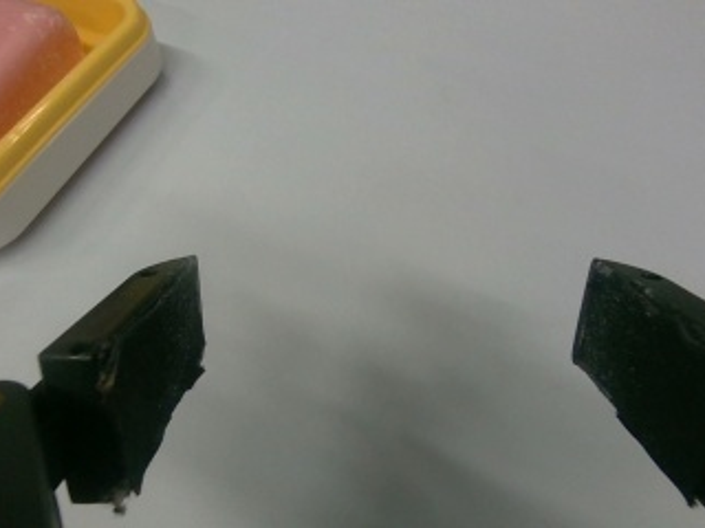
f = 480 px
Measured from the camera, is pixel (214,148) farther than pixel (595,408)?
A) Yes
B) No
A
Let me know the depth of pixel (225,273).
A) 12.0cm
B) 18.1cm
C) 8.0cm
B
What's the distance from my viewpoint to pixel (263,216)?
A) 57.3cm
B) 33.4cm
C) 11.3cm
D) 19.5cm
D
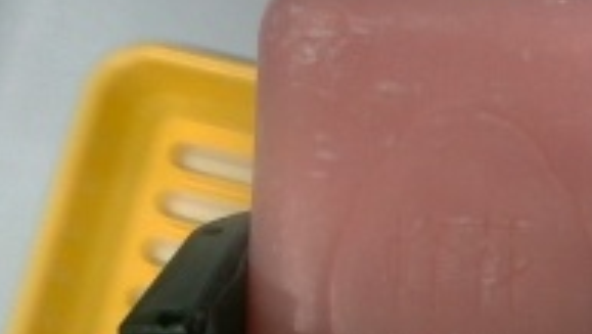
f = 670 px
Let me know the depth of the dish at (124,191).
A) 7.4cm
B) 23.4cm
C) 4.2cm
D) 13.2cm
B
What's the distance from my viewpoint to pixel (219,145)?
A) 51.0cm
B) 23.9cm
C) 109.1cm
B
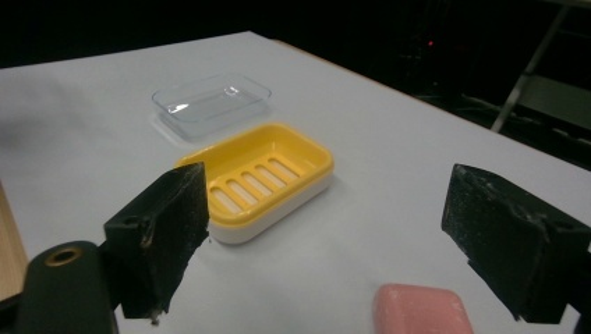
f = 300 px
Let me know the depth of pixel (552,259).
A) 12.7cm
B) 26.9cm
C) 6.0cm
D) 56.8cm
C
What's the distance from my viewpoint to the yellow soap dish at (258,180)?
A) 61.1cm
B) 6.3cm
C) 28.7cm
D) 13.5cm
C
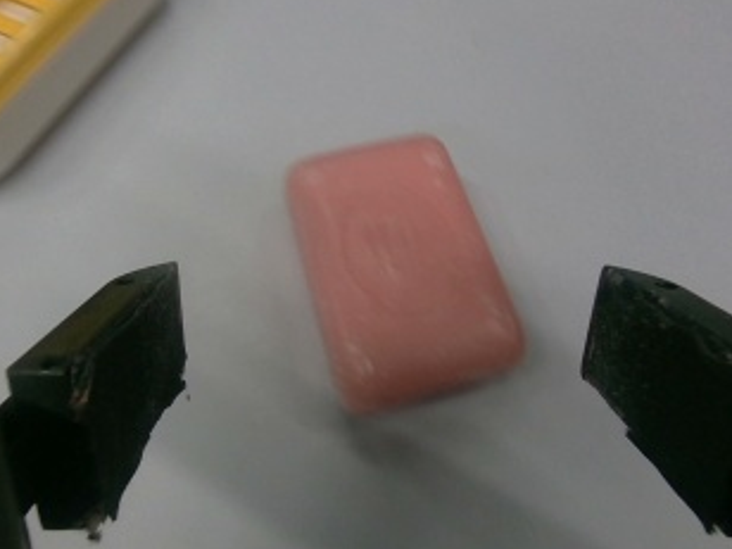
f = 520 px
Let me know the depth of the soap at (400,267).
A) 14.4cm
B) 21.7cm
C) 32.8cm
A
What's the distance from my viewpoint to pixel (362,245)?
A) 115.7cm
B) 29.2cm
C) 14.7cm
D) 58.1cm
C
